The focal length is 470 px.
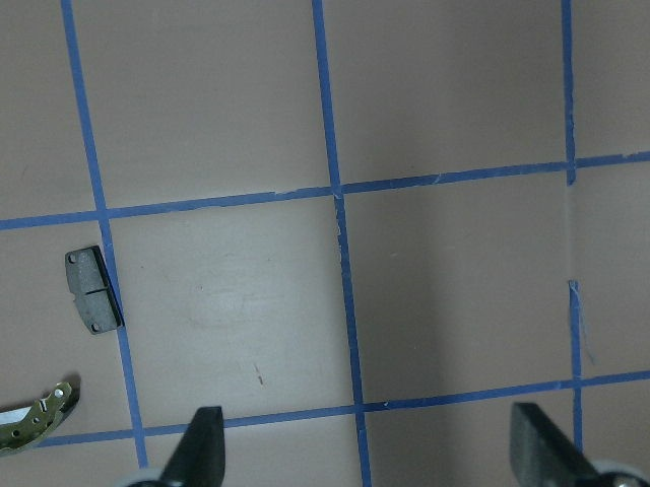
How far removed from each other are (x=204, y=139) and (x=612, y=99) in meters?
0.415

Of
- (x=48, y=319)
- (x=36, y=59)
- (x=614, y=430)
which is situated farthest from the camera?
(x=614, y=430)

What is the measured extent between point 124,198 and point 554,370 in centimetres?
49.1

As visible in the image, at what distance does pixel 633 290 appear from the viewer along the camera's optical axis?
19.90 inches

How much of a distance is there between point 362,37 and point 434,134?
0.119 m

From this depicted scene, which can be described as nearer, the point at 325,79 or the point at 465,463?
the point at 325,79

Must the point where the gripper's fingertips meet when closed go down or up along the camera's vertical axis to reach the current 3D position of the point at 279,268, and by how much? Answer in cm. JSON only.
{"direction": "up", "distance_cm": 3.4}

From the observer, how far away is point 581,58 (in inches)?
18.52

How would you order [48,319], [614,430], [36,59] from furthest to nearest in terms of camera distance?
[614,430] > [48,319] > [36,59]

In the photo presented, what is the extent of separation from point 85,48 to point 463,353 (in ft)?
1.617

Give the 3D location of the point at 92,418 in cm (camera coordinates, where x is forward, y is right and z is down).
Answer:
(50.6, -25.3, 18.6)

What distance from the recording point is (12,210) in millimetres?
473

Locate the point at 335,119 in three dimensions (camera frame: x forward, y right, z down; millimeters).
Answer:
(471, 8, -126)

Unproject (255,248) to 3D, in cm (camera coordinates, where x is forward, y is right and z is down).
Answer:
(48.6, -7.5, 0.3)

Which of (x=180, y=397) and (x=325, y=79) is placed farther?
(x=180, y=397)

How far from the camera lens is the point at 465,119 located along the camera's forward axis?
475 mm

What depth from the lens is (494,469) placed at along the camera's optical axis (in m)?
0.528

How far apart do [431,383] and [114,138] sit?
415 millimetres

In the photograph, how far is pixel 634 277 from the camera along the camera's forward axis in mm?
503

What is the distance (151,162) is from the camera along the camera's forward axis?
18.54 inches

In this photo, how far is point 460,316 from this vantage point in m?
0.503

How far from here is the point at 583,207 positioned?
1.611ft

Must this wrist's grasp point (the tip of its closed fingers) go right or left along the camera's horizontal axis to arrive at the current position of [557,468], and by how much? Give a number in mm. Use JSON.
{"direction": "right", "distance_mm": 44}

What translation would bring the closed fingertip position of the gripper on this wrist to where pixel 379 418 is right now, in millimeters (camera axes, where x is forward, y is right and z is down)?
(356, 44, 132)

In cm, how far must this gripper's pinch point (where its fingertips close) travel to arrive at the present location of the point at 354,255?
33.4

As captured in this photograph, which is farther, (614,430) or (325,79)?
(614,430)

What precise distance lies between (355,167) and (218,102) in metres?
0.150
